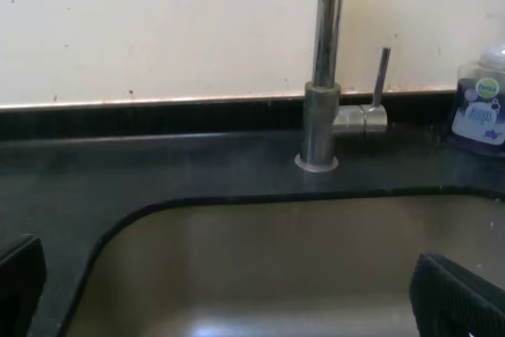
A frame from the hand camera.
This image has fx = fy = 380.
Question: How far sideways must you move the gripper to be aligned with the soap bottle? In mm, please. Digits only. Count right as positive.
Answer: +286

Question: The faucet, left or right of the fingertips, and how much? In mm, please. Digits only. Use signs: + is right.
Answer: +100

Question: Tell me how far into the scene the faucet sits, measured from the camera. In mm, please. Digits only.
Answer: 390

